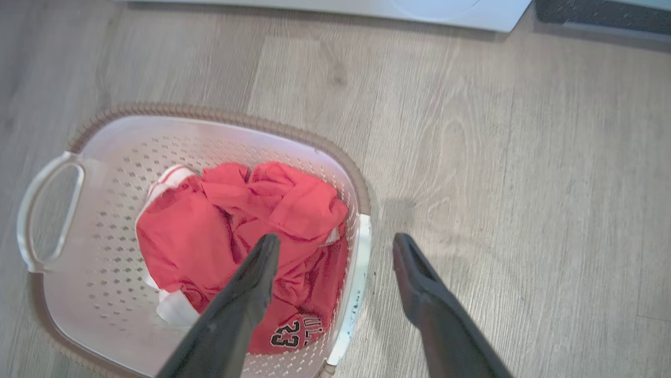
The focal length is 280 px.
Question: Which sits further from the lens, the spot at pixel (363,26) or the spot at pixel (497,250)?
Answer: spot at pixel (363,26)

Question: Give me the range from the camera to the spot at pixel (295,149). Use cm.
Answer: 26.5

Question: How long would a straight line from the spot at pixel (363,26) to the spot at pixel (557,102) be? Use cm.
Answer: 29.6

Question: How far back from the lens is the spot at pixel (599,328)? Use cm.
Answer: 32.8

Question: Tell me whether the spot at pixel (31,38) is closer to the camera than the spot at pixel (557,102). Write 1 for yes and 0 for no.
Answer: 0

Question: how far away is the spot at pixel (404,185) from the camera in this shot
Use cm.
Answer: 38.1

